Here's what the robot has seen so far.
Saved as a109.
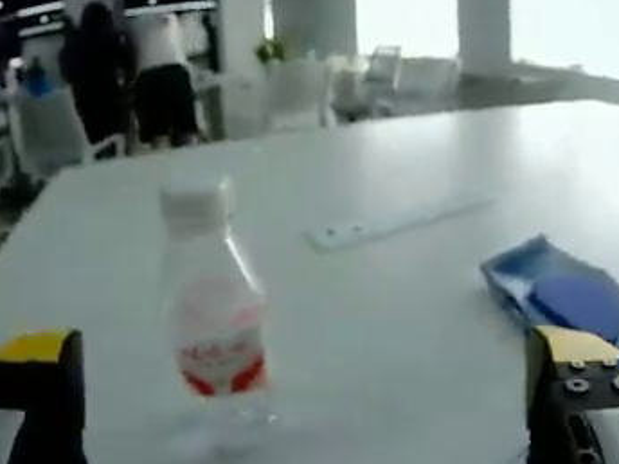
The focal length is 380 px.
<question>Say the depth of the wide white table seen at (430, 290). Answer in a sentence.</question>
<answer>The camera is separated from the wide white table seen at (430, 290) by 0.37 metres.</answer>
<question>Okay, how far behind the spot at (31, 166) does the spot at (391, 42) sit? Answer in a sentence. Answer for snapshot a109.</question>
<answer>The range offset of the spot at (391, 42) beyond the spot at (31, 166) is 1.35 metres.</answer>
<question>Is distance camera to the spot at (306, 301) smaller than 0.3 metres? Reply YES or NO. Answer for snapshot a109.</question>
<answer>NO</answer>
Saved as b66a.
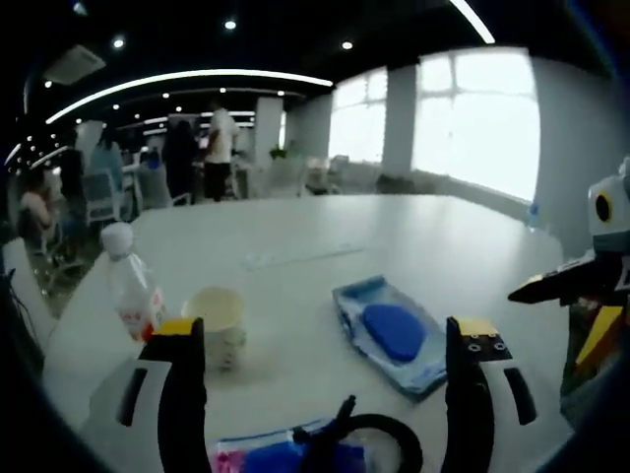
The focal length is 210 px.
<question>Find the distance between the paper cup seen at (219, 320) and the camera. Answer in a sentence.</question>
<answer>The camera sees the paper cup seen at (219, 320) at a depth of 0.18 metres.</answer>
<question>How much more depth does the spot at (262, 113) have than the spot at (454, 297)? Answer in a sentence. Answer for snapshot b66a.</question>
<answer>Seen from the camera, the spot at (262, 113) lies further off than the spot at (454, 297) by about 4.42 metres.</answer>
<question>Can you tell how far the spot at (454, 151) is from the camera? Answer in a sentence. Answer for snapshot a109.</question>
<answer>The distance between the lens and the spot at (454, 151) is 0.79 metres.</answer>
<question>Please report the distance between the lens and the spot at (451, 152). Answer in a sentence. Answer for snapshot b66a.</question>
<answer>From where the picture was taken, the spot at (451, 152) is about 2.02 metres away.</answer>
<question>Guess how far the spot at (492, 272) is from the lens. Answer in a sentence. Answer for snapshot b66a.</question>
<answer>The distance between the lens and the spot at (492, 272) is 0.42 metres.</answer>
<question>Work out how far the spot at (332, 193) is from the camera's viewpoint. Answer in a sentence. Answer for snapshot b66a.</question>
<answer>The camera's distance to the spot at (332, 193) comes out to 2.64 metres.</answer>
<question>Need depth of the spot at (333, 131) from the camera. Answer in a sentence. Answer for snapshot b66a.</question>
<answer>The camera's distance to the spot at (333, 131) comes out to 4.19 metres.</answer>
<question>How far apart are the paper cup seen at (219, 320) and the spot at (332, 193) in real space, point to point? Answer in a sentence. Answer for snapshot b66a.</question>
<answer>From the paper cup seen at (219, 320) to the spot at (332, 193) it is 2.54 metres.</answer>
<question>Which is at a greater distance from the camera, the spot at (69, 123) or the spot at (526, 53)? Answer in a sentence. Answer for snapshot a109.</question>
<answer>Between the spot at (69, 123) and the spot at (526, 53), the more distant from the lens is the spot at (526, 53).</answer>
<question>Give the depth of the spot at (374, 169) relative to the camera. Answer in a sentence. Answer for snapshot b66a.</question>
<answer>The distance between the lens and the spot at (374, 169) is 2.51 metres.</answer>
